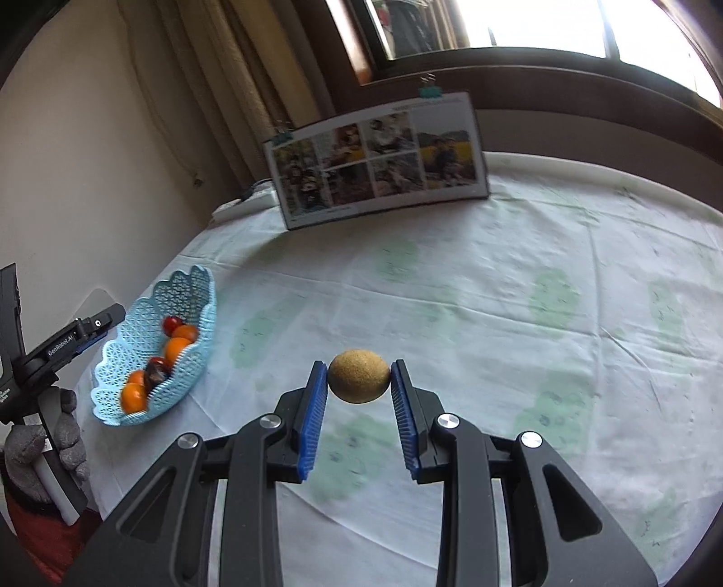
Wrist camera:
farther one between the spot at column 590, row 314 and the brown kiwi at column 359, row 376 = The spot at column 590, row 314
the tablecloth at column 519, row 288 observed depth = 201 mm
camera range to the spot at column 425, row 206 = 333 mm
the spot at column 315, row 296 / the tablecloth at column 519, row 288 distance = 189 mm
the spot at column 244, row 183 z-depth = 852 mm
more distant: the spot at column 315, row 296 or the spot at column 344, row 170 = The spot at column 344, row 170
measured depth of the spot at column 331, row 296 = 264 mm
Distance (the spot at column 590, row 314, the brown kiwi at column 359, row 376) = 185 mm
